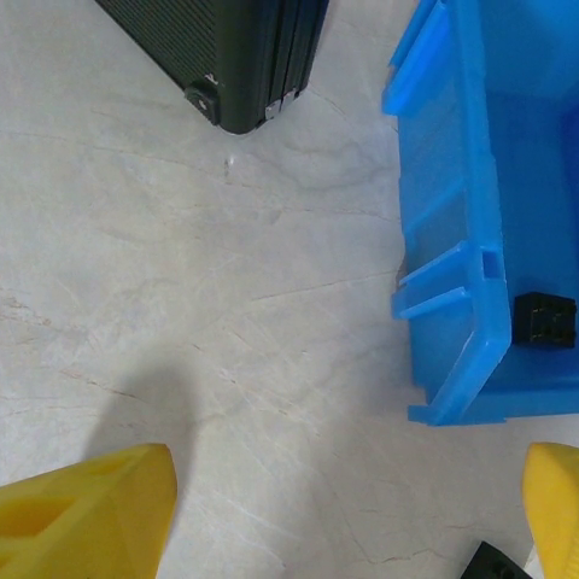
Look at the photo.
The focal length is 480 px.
left or right for the blue bin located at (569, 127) right
Hand frame: the blue bin's up/down offset from the tool axis? Answer in mm. up 29
How far ahead, along the approach direction, is the blue bin from the gripper fingers? Answer in mm. 297
